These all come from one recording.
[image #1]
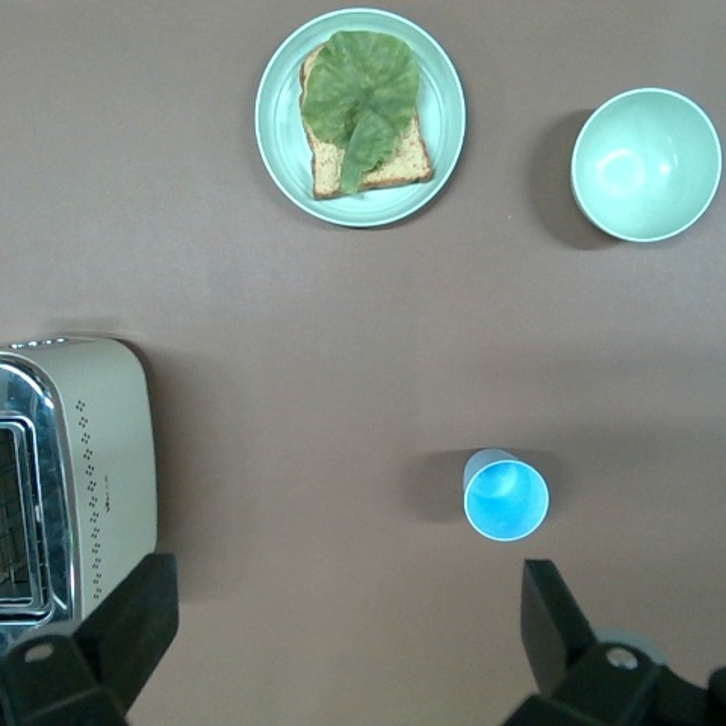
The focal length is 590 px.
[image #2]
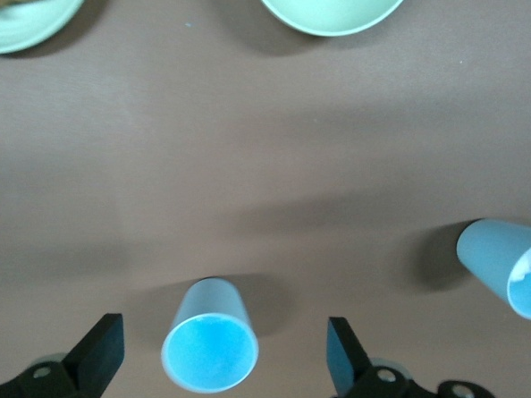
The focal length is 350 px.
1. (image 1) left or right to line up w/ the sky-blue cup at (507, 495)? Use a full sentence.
Compared with the jaws, the sky-blue cup at (507, 495) is off to the right.
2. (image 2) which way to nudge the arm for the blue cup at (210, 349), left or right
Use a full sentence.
Relative to the gripper, the blue cup at (210, 349) is on the left.
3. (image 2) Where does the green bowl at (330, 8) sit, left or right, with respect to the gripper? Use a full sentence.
With respect to the fingers, the green bowl at (330, 8) is located on the right.
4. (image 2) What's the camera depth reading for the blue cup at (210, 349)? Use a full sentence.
Along the camera's viewing axis, the blue cup at (210, 349) is 330 millimeters out.
